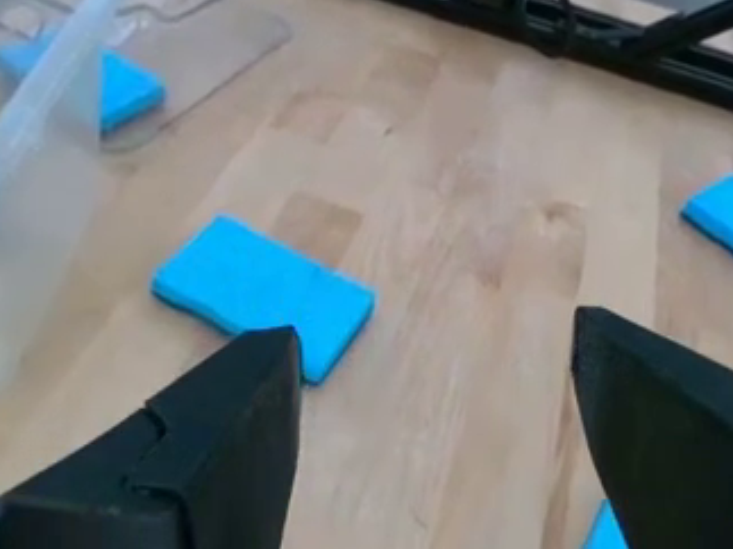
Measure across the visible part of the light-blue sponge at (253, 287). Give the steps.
Actual span ≈ 10.3 cm
Opposite edges: (185, 249), (349, 341)
Span in the image = √((349 − 185)² + (341 − 249)²) = 188 px
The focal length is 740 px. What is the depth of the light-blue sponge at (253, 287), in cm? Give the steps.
Distance from the camera = focal length × actual span ÷ span in the image = 740 × 10.3 ÷ 188 = 40.5 cm
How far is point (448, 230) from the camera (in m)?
0.470
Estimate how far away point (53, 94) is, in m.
0.274
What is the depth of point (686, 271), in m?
0.478
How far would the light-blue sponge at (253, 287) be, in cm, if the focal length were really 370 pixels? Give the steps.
Distance from the camera = focal length × actual span ÷ span in the image = 370 × 10.3 ÷ 188 = 20.3 cm
